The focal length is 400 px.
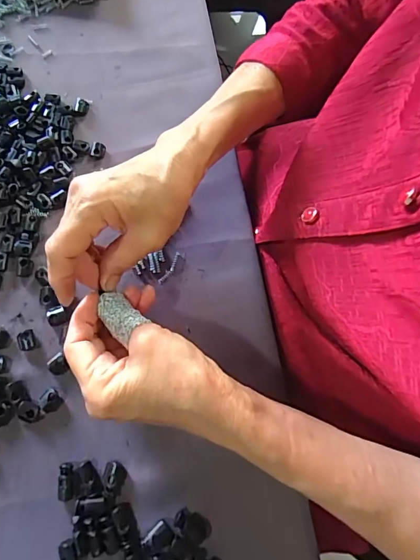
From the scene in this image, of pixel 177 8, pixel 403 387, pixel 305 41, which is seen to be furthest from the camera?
pixel 177 8

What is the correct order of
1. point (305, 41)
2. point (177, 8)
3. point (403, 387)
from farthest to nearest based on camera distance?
1. point (177, 8)
2. point (305, 41)
3. point (403, 387)

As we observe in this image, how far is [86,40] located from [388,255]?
33.4 cm

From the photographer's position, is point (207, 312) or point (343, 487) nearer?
point (343, 487)

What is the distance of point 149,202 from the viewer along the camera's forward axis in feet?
0.799

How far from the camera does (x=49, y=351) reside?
1.000 ft

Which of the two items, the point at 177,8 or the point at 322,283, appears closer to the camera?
the point at 322,283

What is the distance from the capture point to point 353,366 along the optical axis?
1.017 feet

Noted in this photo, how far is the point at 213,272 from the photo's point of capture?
344 mm

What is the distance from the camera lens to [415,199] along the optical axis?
0.234m

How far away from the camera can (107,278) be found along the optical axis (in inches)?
10.80

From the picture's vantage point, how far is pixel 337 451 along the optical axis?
0.275 meters

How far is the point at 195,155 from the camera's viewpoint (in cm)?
26.1

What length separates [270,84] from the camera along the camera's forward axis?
0.937ft

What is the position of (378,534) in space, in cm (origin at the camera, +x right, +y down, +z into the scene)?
(8.5, 13.0, 26.9)

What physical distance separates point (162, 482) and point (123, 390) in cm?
10.2

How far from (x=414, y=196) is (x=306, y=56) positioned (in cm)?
13.8

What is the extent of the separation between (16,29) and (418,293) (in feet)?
1.337

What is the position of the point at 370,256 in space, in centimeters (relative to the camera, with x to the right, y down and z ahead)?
(9.7, -1.9, 27.4)

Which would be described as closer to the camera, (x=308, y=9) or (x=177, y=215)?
(x=177, y=215)

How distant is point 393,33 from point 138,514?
1.152 ft

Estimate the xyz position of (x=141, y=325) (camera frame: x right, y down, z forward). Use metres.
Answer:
(-0.045, 0.026, 0.259)

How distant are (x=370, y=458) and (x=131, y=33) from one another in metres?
0.401
